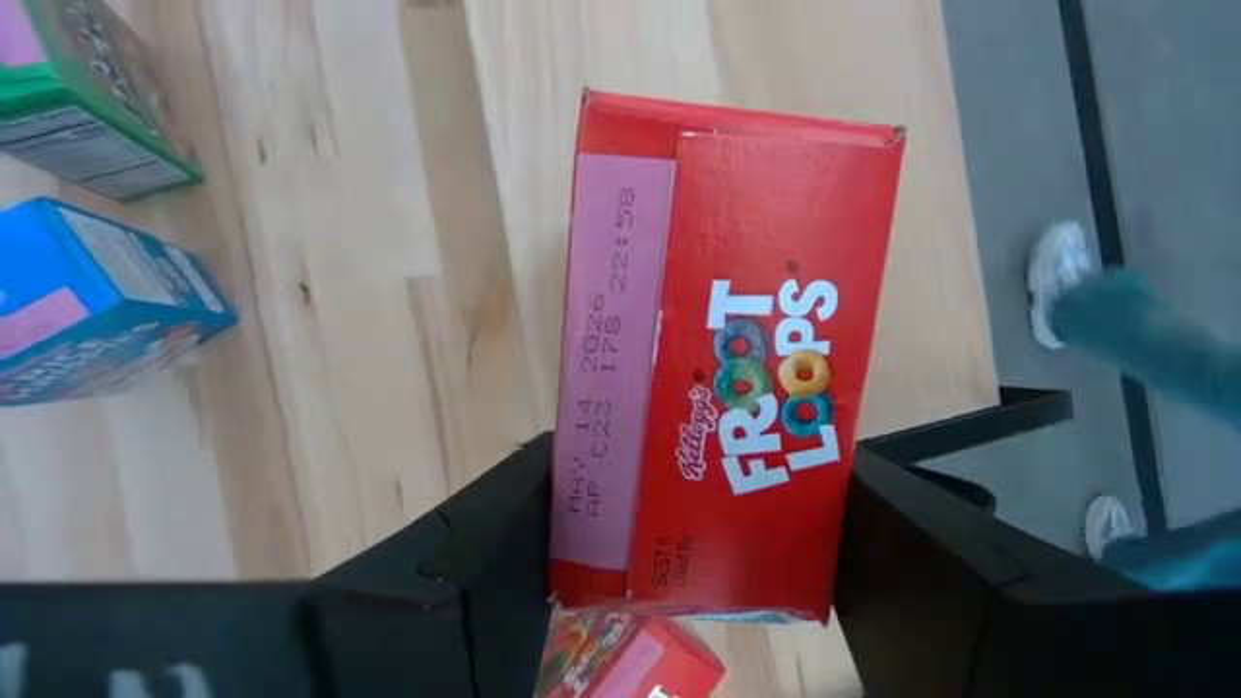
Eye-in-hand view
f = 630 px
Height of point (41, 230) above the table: 12.2 centimetres.
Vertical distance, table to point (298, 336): 0.0 centimetres.
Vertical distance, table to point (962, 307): 15.0 centimetres.
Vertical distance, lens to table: 37.0 centimetres.
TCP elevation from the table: 26.6 centimetres.
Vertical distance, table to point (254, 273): 0.0 centimetres.
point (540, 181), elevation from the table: 14.9 centimetres.
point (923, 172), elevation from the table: 14.9 centimetres.
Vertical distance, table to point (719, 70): 14.9 centimetres.
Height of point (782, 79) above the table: 14.9 centimetres.
